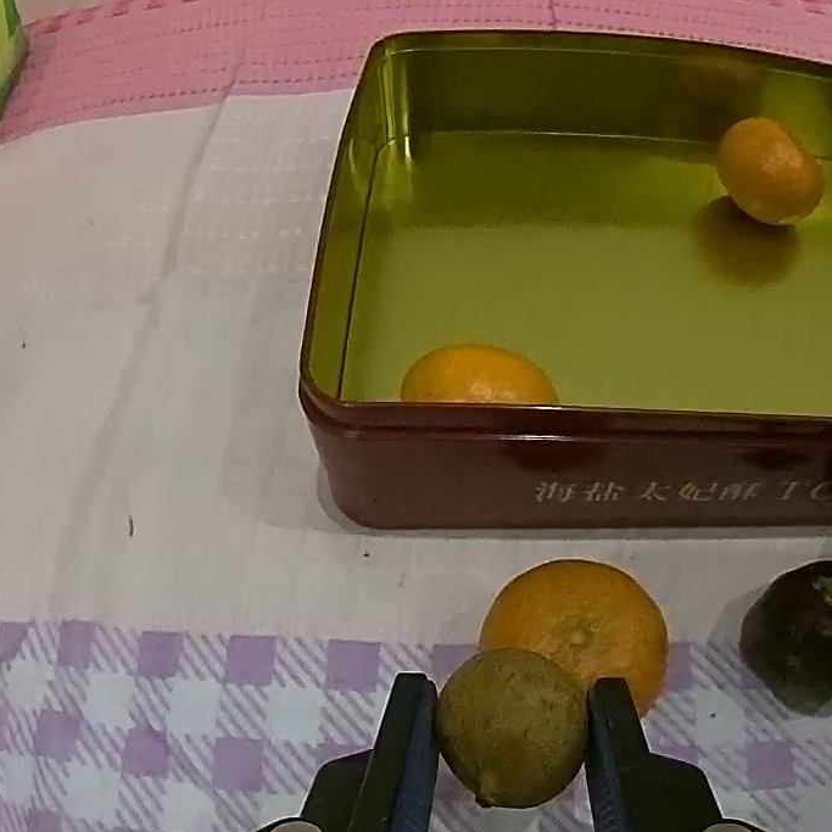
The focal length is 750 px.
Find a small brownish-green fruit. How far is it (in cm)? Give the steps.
Pixel: (513, 708)
Opposite edges: (511, 648), (511, 807)
Size in the image = 807 − 648 = 159 px
Physical size ≈ 2.5 cm
Depth = focal length × physical size ÷ size in the image = 750 × 2.5 ÷ 159 = 11.8 cm
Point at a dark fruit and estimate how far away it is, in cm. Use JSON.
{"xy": [824, 631], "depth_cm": 15.7}
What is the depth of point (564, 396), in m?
0.216
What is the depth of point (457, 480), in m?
0.174
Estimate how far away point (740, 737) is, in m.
0.171
